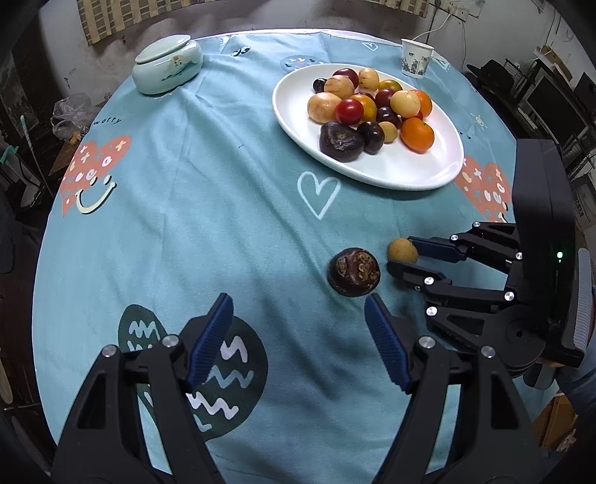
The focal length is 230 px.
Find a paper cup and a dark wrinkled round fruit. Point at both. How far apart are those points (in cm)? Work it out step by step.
Paper cup: at (410, 63), depth ≈ 32.9 cm
Dark wrinkled round fruit: at (352, 273), depth ≈ 17.2 cm
Gap across the image ≈ 43.1 cm
Depth gap = 32.9 - 17.2 = 15.7 cm
Distance = √(gap across the image² + depth gap²) = √(43.1² + 15.7²) = 45.9 cm
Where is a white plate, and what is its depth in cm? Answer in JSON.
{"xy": [396, 168], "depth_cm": 23.3}
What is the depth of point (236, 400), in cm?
13.8
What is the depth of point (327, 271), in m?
0.187
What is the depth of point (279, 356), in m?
0.158
